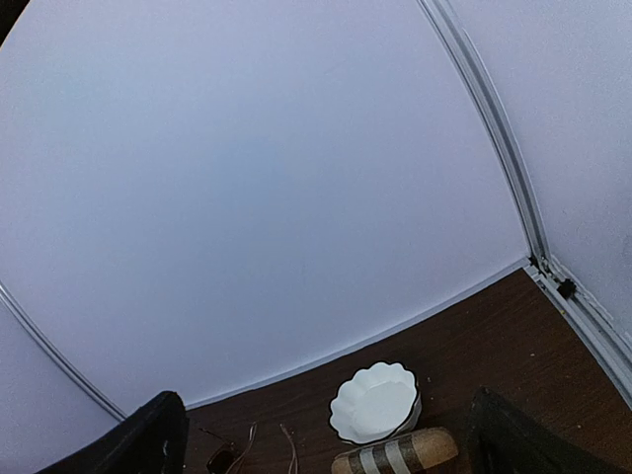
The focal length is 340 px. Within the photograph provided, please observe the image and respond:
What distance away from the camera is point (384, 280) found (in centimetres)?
56.7

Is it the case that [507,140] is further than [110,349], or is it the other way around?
[110,349]

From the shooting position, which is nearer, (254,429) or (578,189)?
(578,189)

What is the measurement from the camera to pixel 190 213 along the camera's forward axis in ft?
1.785

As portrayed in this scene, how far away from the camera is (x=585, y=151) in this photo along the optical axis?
0.902 ft

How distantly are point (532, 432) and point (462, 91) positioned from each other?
1.601 ft

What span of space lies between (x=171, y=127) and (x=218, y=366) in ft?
1.653

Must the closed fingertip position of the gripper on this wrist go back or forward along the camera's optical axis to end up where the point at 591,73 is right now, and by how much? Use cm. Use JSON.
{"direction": "forward", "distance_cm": 10.9}

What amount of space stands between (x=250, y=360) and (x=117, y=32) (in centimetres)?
68.4

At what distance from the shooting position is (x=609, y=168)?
9.51 inches

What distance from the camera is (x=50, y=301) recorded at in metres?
0.669

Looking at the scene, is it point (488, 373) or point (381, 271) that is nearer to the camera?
point (488, 373)

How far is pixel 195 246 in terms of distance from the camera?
1.862ft

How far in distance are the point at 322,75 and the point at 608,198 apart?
1.326ft

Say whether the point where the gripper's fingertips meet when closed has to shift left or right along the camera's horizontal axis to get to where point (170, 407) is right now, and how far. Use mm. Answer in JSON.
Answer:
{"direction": "left", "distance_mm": 48}

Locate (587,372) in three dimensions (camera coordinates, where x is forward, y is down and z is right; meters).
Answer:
(0.294, 0.168, 0.324)

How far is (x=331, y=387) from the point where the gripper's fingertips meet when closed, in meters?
0.508

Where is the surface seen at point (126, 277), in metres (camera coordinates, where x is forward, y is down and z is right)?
(0.610, 0.089, -0.401)

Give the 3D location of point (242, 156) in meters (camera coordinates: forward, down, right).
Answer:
(0.501, -0.121, -0.121)

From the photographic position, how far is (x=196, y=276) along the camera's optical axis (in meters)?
0.592

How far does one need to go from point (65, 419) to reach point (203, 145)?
34.15 inches

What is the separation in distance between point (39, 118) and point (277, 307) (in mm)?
623

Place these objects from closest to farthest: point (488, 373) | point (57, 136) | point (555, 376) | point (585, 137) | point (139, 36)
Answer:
point (585, 137) < point (555, 376) < point (488, 373) < point (139, 36) < point (57, 136)

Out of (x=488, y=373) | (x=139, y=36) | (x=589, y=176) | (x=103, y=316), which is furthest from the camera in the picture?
(x=103, y=316)

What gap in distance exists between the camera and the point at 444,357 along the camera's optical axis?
0.466 metres

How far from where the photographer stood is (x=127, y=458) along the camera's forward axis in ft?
0.192

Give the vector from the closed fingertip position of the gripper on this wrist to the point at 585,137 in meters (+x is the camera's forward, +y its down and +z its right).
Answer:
(0.171, -0.156, 0.273)
